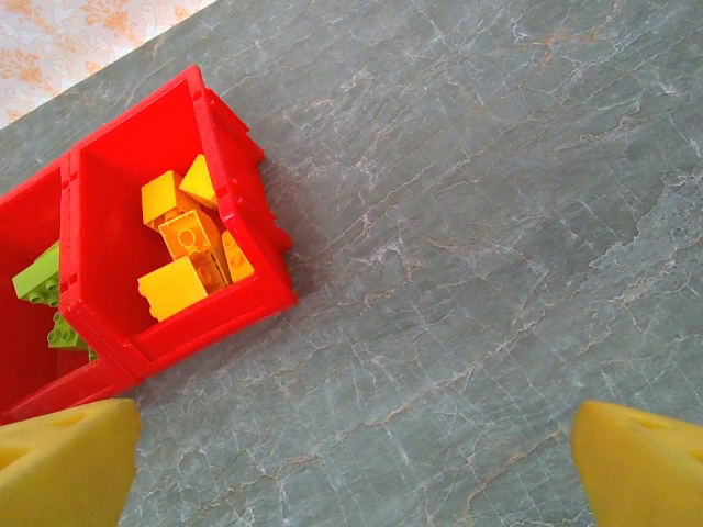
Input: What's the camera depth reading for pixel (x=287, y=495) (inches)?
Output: 9.7 in.
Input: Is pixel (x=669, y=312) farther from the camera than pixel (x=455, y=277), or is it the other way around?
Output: Pixel (x=455, y=277).
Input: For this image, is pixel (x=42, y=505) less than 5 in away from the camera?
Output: Yes.
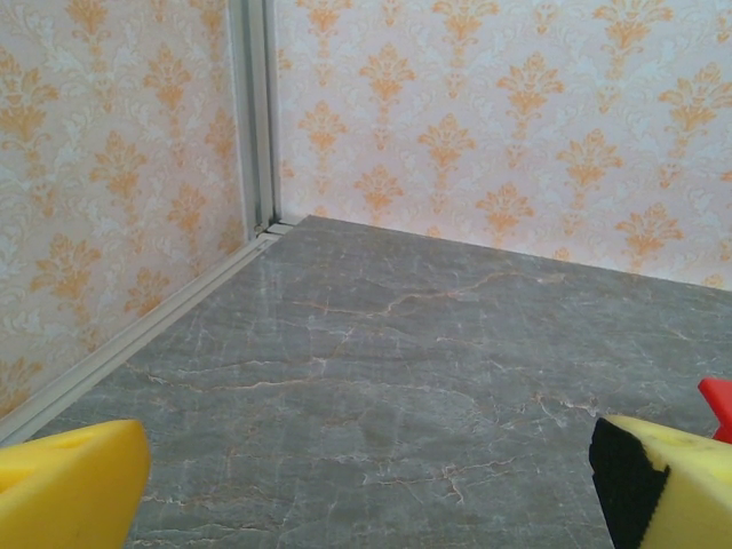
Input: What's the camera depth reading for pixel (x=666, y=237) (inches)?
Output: 17.5 in.
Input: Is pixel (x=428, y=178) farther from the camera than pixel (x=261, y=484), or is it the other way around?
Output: Pixel (x=428, y=178).
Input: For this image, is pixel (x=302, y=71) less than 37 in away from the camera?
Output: Yes.
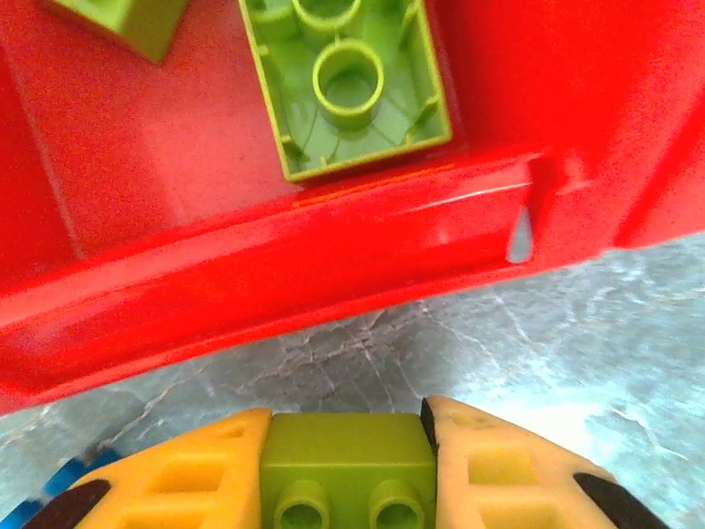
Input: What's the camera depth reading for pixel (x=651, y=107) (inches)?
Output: 1.9 in.
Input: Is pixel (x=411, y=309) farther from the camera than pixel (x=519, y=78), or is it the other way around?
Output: Pixel (x=411, y=309).
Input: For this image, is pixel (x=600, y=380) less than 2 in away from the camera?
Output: No.
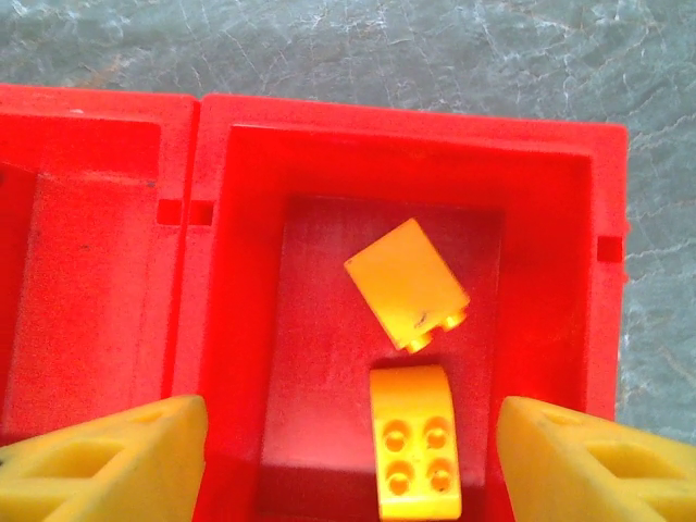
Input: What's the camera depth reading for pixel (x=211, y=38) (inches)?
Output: 8.1 in.
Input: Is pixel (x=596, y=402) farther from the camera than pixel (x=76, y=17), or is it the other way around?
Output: Pixel (x=76, y=17).
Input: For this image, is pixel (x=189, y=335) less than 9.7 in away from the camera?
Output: Yes.
